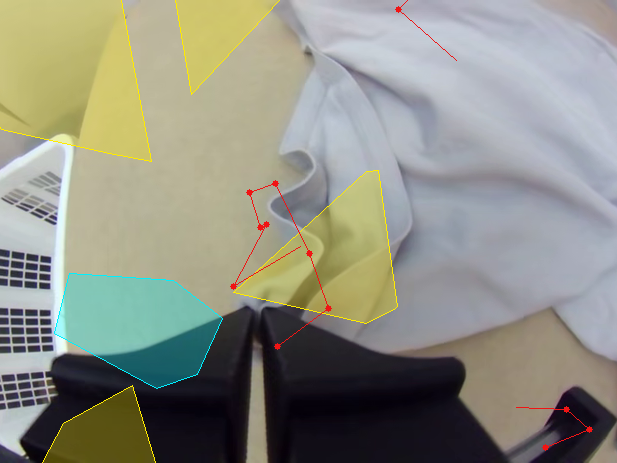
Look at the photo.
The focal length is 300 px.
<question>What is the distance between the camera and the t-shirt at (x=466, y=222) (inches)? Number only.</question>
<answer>6.1</answer>
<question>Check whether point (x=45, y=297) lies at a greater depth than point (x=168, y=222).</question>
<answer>Yep.</answer>
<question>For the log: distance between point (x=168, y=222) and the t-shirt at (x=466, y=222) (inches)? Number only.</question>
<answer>8.1</answer>
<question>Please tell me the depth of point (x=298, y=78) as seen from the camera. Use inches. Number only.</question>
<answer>8.4</answer>
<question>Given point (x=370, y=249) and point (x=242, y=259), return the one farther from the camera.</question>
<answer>point (x=242, y=259)</answer>
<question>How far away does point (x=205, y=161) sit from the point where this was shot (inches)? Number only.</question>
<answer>8.3</answer>
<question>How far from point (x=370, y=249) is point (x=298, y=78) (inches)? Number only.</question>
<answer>5.8</answer>
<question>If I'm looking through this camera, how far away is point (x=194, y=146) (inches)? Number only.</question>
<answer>8.5</answer>
